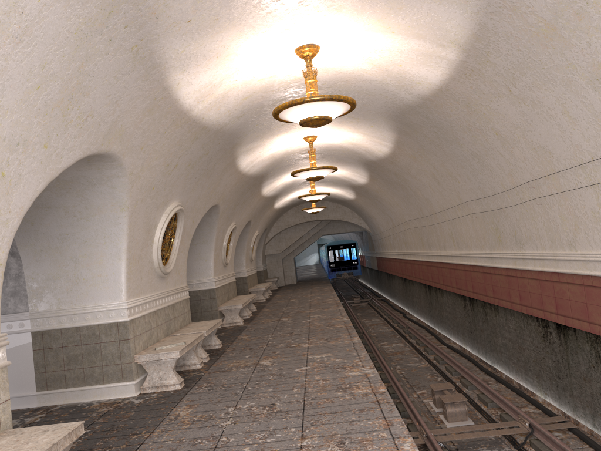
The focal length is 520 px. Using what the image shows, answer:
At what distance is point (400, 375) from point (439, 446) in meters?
4.77

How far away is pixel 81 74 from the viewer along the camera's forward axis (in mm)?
4164

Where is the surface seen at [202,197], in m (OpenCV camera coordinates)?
(-1.86, -0.54, 9.86)

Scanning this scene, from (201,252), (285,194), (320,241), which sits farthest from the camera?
(320,241)

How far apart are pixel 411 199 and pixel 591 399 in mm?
7751

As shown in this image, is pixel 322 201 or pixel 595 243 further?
pixel 322 201

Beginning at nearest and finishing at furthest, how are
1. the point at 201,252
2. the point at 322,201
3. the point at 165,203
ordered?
the point at 165,203, the point at 201,252, the point at 322,201

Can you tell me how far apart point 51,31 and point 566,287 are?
617cm

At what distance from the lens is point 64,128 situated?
4.40 metres

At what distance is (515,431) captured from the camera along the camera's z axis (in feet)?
21.4

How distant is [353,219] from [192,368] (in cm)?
1796

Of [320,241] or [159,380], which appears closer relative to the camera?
[159,380]

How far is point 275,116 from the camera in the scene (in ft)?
20.3

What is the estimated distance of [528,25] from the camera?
4543 millimetres

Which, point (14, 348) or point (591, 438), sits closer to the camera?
point (591, 438)

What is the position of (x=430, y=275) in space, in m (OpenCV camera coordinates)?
(3.53, 1.36, 14.15)

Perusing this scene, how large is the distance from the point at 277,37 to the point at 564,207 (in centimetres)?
387

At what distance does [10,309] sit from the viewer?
685cm

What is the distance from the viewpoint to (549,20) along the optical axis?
4.31m

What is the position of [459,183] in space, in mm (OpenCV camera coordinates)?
(2861, -756, 9380)

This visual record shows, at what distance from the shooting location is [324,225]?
26986mm

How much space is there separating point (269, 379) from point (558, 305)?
3.88 m

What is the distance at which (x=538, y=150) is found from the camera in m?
6.12
